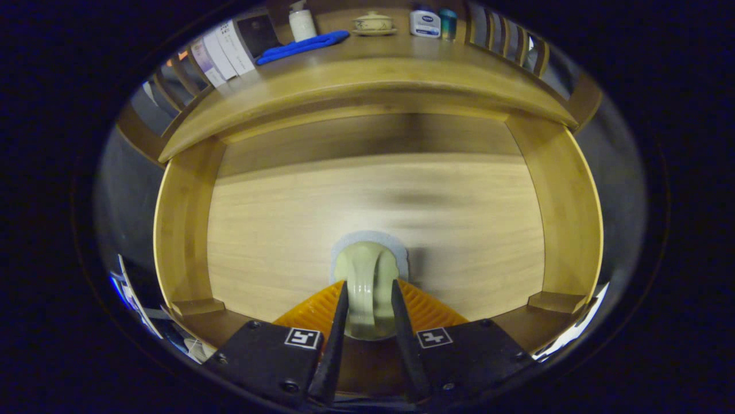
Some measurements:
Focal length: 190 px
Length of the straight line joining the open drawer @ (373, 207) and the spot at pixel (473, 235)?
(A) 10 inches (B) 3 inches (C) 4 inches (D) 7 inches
C
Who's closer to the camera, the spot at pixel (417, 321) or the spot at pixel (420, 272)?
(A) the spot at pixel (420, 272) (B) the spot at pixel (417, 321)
B
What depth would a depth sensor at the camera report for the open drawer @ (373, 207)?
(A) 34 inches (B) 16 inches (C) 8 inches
C
